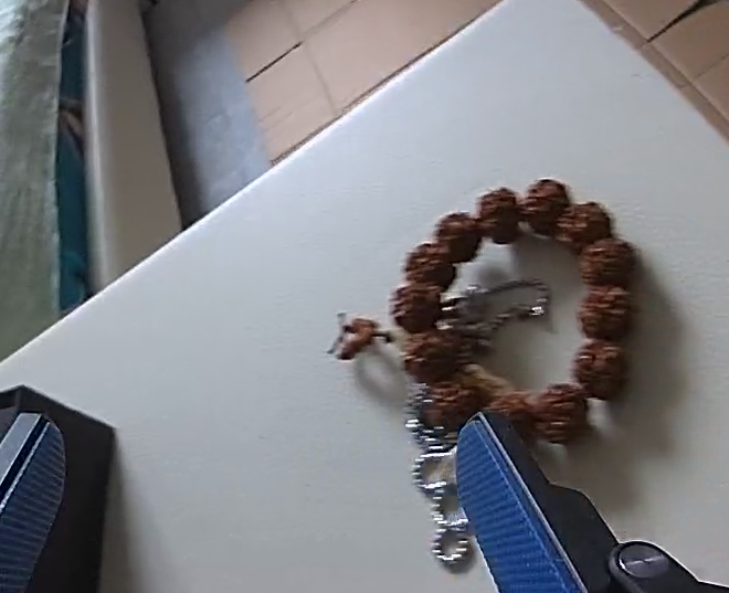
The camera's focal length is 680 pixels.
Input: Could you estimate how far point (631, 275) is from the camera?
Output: Roughly 20.9 cm.
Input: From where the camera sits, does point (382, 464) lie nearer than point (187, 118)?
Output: yes
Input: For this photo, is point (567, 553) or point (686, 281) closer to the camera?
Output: Point (567, 553).
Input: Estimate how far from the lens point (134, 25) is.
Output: Somewhere near 122.6 cm.
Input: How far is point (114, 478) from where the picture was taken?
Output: Approximately 29.8 cm.
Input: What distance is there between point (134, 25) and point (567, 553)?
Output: Somewhere around 136.6 cm.
